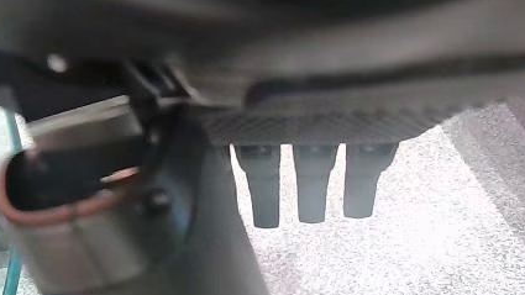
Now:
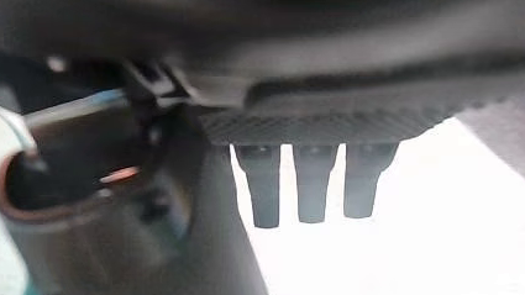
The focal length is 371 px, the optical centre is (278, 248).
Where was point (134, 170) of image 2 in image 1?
on the gripper
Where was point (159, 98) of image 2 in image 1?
on the gripper
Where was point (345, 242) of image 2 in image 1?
hidden
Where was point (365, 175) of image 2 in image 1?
on the gripper
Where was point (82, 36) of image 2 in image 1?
on the gripper
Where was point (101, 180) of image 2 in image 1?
on the gripper
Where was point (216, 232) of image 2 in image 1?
on the gripper
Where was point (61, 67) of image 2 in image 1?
on the gripper
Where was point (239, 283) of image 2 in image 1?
on the gripper
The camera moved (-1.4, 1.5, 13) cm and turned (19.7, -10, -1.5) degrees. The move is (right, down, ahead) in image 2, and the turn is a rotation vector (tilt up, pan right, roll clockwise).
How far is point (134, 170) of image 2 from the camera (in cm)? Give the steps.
In image 1: it moves with the camera, so can't triangulate
Depth ≈ 5.4 cm
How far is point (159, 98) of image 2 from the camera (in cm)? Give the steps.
In image 1: it moves with the camera, so can't triangulate
Depth ≈ 5.2 cm
